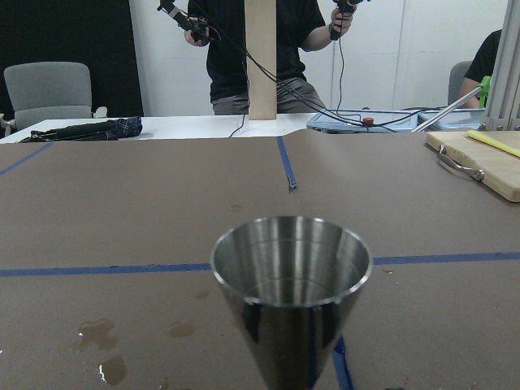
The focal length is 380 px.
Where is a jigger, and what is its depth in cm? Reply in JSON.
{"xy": [291, 274], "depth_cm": 14.2}
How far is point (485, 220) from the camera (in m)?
0.375
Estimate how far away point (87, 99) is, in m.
2.239
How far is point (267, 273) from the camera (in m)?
0.142
